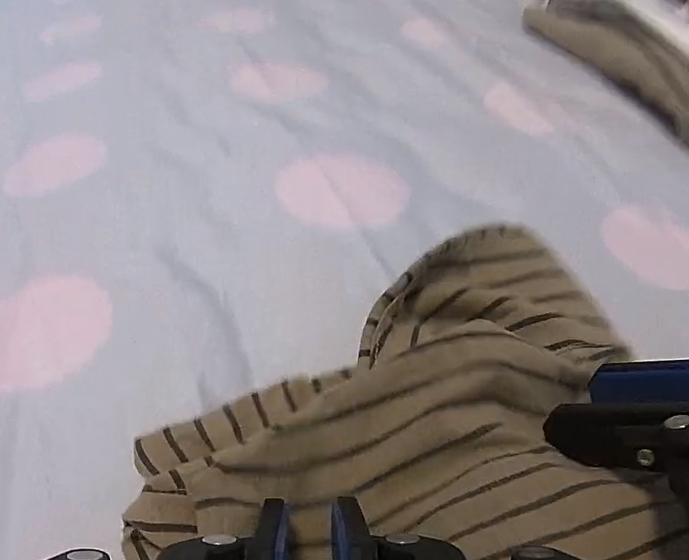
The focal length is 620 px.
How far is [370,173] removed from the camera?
36.4cm

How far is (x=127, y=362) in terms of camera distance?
10.02 inches

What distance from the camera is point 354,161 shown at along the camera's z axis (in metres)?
0.371

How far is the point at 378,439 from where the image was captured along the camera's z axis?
162mm

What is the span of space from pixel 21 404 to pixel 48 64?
39.3 centimetres

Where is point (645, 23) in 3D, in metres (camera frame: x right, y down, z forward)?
(0.241, -0.214, 0.427)

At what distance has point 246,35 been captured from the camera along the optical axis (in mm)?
524

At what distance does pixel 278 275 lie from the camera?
11.68 inches

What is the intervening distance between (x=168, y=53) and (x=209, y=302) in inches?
12.36

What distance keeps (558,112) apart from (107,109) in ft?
1.098

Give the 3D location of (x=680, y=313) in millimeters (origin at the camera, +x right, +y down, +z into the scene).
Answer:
(177, 12, 292)

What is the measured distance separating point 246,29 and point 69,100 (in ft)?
0.585

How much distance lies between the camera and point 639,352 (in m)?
0.271

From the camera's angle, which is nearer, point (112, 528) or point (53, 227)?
point (112, 528)

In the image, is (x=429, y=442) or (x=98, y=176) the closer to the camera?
(x=429, y=442)

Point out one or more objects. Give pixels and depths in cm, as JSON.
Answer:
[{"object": "spotted bedsheet", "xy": [188, 104], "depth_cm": 42.5}]

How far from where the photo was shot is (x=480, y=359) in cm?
17.8

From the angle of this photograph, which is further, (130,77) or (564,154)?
(130,77)
